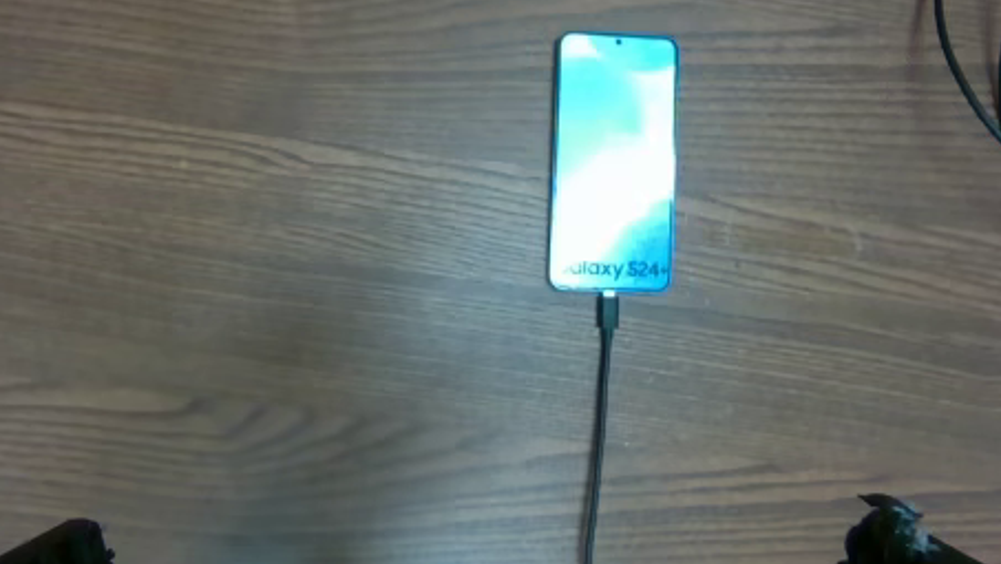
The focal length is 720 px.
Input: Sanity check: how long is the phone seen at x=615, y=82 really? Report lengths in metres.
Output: ~0.156 metres
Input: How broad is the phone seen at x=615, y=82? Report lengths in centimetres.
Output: ~7.5 centimetres
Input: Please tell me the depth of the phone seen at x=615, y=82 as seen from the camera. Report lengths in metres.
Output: ~0.439 metres
